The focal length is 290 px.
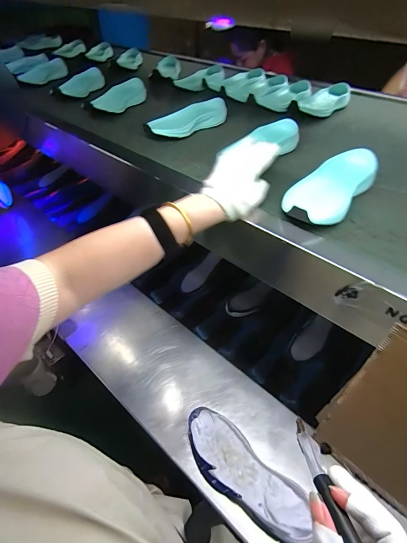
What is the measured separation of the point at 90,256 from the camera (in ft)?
1.13

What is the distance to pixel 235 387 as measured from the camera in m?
0.65

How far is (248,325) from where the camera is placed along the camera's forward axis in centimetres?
80.1

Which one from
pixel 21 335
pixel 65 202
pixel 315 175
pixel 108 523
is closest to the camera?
pixel 108 523

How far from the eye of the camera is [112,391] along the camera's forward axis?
656mm

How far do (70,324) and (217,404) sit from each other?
42.9 centimetres

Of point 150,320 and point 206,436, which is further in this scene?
point 150,320

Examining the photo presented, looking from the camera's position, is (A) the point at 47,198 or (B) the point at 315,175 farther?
(A) the point at 47,198

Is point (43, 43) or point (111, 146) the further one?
point (43, 43)

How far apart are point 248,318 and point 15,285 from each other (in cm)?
62.9

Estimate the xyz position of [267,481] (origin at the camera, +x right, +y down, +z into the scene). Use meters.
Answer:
(0.114, 0.377, 0.520)

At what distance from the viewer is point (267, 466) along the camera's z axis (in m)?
0.54

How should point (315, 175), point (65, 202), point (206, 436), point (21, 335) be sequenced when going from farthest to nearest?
point (65, 202) > point (206, 436) > point (315, 175) > point (21, 335)

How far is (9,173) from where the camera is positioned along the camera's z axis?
4.865ft

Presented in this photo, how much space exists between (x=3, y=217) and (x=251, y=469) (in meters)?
1.15

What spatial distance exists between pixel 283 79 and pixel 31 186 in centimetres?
111.4

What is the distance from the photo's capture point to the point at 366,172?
450 millimetres

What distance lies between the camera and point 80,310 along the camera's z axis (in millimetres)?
789

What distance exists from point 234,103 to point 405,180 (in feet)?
1.55

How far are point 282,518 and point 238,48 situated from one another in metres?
1.63

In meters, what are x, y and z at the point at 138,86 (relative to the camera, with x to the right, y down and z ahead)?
(-0.176, -0.499, 0.779)

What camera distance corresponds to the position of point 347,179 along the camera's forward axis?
1.457ft

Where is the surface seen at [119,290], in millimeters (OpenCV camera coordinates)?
(-240, 54, 832)
